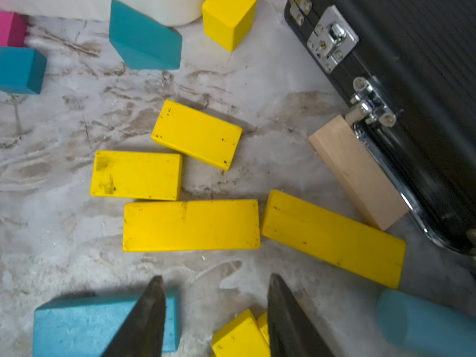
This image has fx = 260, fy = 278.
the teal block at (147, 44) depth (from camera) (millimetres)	189
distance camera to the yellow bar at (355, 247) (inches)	6.6
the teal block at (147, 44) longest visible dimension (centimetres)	5.6
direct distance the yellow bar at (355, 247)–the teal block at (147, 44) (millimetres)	194
